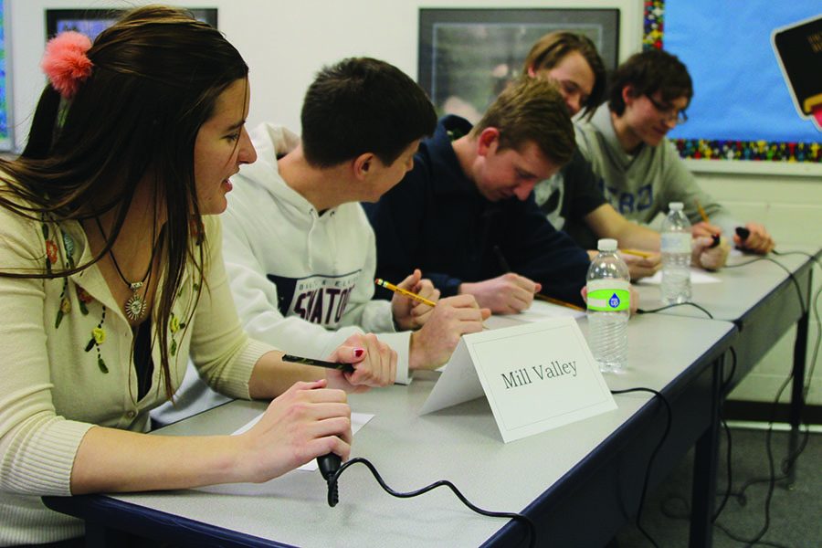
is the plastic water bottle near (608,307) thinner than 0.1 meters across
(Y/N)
Y.
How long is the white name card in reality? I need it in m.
0.21
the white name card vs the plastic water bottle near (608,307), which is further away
plastic water bottle
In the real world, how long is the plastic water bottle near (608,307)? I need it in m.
0.19
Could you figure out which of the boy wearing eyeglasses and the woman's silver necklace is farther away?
boy wearing eyeglasses
